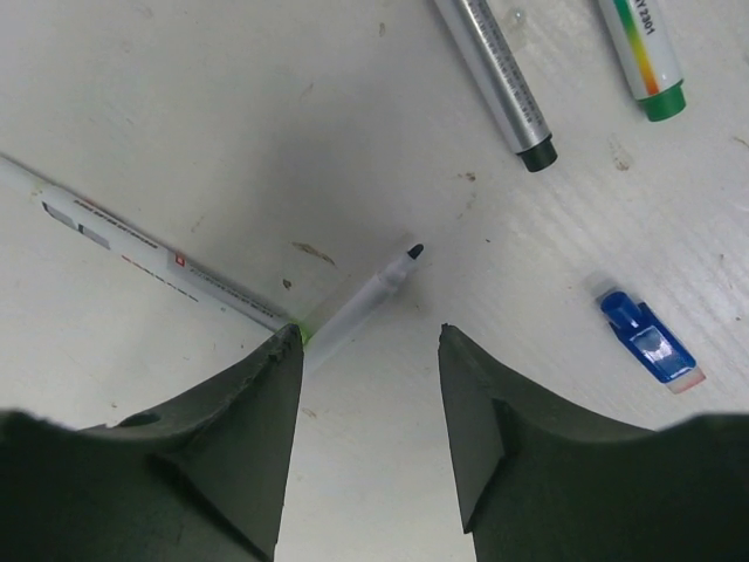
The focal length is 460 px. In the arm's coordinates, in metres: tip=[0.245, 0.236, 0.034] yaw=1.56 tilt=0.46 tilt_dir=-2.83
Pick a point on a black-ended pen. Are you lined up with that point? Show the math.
Black-ended pen: at (474, 29)
Going straight down, the gripper lands at: (378, 316)
Gap right in the image ≈ 0.025 m
Gap up in the image ≈ 0.089 m
Image right, in the arm's axes = (cos(yaw), sin(yaw)) = (cos(1.56), sin(1.56)) = (0.011, 1.000)
Image up, in the arm's axes = (-sin(yaw), cos(yaw)) = (-1.000, 0.011)
Move = gap right * image right + gap up * image up = 0.025 * (0.011, 1.000) + 0.089 * (-1.000, 0.011) = (-0.089, 0.026) m
Goal = tip + move = (0.245, 0.236) + (-0.089, 0.026) = (0.156, 0.262) m
Distance to move = sqrt((-0.089)^2 + 0.026^2) = 0.093 m
Lined up (within 0.02 m)? 0.093 >= 0.02, so no
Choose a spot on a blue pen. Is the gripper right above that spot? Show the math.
Blue pen: at (638, 328)
Going straight down, the gripper lands at: (378, 316)
Gap right in the image ≈ 0.083 m
Gap up in the image ≈ 0.008 m (measured in the arm's xy plane; from this camera angle, the point appears below the landing spot)
Image right, in the arm's axes = (cos(yaw), sin(yaw)) = (cos(1.56), sin(1.56)) = (0.011, 1.000)
Image up, in the arm's axes = (-sin(yaw), cos(yaw)) = (-1.000, 0.011)
Move = gap right * image right + gap up * image up = 0.083 * (0.011, 1.000) + 0.008 * (-1.000, 0.011) = (-0.007, 0.083) m
Goal = tip + move = (0.245, 0.236) + (-0.007, 0.083) = (0.238, 0.319) m
Distance to move = sqrt((-0.007)^2 + 0.083^2) = 0.083 m
Lined up (within 0.02 m)? 0.083 >= 0.02, so no
